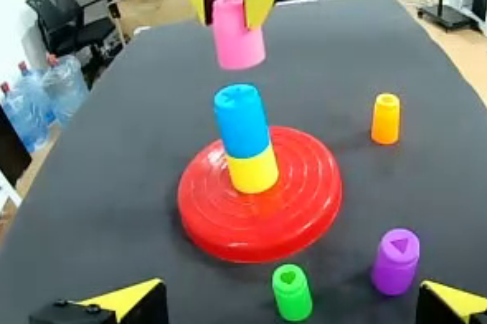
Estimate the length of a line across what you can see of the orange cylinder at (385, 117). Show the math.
Real size ≈ 5.7 cm
Opposite edges: (384, 142), (387, 95)
Size in pixels = √((387 − 384)² + (142 − 95)²) = 47 px
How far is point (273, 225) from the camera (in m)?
0.309
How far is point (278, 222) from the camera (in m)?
0.312
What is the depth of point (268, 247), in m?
0.298
